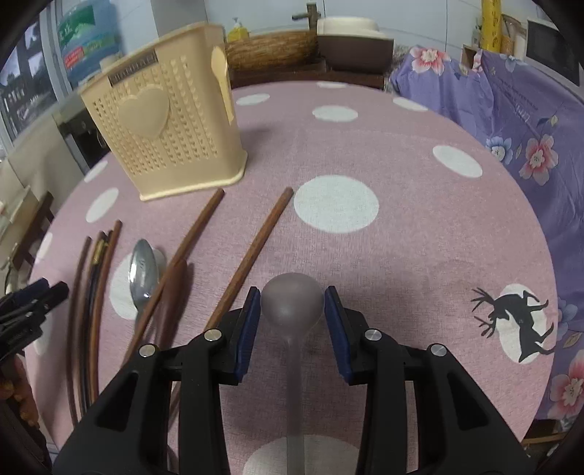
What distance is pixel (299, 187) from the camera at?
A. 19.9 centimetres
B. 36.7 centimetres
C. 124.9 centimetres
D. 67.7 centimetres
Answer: A. 19.9 centimetres
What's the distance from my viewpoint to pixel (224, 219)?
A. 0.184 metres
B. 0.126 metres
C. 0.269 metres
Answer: A. 0.184 metres
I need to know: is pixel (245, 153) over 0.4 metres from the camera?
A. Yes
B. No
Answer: B. No
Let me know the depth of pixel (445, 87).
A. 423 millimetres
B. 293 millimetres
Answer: A. 423 millimetres
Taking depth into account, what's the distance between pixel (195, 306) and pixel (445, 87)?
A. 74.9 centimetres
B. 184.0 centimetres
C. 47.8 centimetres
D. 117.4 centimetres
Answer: A. 74.9 centimetres
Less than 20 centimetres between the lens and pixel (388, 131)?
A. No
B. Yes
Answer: A. No
